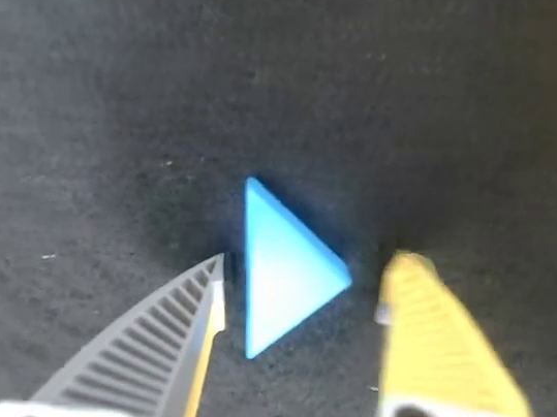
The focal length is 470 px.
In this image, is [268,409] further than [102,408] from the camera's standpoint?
Yes

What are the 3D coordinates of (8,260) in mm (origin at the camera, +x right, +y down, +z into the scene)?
(-64, 12, 109)

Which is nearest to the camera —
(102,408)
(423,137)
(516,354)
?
(102,408)

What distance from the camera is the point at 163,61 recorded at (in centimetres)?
9.1

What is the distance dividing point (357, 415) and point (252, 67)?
0.100m

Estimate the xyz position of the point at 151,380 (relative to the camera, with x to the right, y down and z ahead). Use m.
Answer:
(-0.022, 0.030, 0.083)

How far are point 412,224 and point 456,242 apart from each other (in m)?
0.012

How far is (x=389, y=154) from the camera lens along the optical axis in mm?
99

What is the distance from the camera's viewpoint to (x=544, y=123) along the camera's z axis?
0.099 metres

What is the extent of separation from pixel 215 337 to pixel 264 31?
2.93 inches

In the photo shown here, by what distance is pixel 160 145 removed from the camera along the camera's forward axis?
3.88 inches

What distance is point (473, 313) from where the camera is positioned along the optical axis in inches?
4.74

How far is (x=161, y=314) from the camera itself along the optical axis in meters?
0.097

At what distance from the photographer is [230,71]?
0.302ft

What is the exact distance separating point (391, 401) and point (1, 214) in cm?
9.0

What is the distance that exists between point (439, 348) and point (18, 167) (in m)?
0.094

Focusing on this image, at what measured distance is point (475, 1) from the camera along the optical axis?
3.43 inches

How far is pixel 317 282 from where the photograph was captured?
0.360 feet

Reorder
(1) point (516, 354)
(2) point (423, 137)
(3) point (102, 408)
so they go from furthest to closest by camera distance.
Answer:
1. (1) point (516, 354)
2. (2) point (423, 137)
3. (3) point (102, 408)

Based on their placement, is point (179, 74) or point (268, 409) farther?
point (268, 409)

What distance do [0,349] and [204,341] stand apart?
0.200 ft

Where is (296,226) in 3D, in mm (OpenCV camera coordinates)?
(4, 4, 105)

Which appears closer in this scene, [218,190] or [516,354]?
[218,190]
